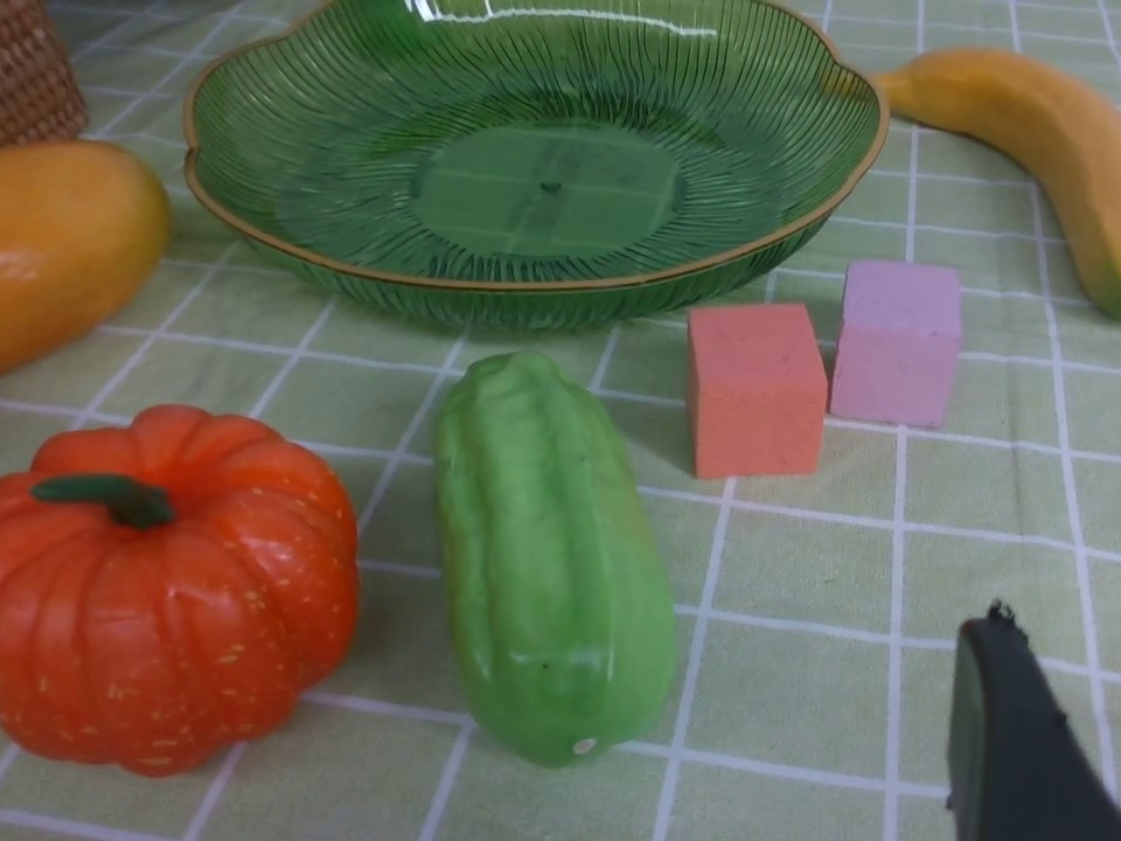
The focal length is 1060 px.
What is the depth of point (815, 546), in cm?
28.5
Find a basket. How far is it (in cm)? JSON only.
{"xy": [6, 101], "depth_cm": 40.2}
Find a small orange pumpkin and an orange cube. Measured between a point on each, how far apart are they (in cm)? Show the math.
Small orange pumpkin: pixel (146, 591), depth ≈ 20.2 cm
Orange cube: pixel (759, 381), depth ≈ 28.2 cm
Difference across the image ≈ 12.9 cm
Depth difference = 28.2 - 20.2 = 8.0 cm
Straight-line distance = √(difference across the image² + depth difference²) = √(12.9² + 8.0²) = 15.2 cm
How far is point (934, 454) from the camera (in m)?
0.311
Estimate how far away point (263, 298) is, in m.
0.365
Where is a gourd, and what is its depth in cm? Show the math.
Position in the image: (557, 576)
Edge pixels: (444, 580), (652, 532)
Apparent size = √((652 - 444)² + (580 - 532)²) = 213 px
True size ≈ 4.7 cm
Depth = focal length × true size / apparent size = 1060 × 4.7 / 213 = 23.4 cm
